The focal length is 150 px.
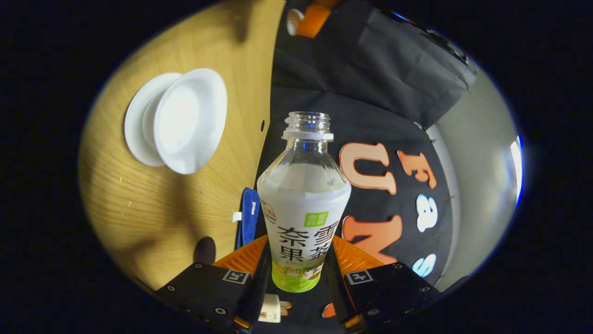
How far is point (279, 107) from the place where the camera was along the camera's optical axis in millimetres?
618

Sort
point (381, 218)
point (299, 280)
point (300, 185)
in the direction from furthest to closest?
point (381, 218)
point (299, 280)
point (300, 185)

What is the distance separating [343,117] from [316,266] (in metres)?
0.653

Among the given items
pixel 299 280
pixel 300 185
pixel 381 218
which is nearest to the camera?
pixel 300 185

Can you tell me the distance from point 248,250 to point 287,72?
829 millimetres

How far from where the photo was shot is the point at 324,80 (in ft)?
2.015

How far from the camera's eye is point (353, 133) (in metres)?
0.599

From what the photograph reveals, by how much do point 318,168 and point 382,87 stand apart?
2.926 feet

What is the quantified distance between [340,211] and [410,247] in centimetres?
73.0

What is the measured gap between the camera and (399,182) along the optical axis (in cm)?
55.7

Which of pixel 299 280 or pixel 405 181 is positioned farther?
pixel 405 181

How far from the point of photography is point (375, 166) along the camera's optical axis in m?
0.569

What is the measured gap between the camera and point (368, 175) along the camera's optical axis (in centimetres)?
55.9

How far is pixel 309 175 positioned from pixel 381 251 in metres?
0.609

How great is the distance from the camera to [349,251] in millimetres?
91

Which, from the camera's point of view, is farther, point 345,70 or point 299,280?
point 345,70

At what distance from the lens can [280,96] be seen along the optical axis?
0.612 meters

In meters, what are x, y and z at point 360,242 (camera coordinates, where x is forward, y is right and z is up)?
(0.454, 0.233, -0.301)

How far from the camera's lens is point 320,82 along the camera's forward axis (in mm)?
615

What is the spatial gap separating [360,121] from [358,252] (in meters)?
0.654

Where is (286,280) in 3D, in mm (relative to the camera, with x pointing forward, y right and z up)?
(98, -10, -111)

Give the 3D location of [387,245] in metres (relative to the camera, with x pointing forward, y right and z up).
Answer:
(0.448, 0.365, -0.345)
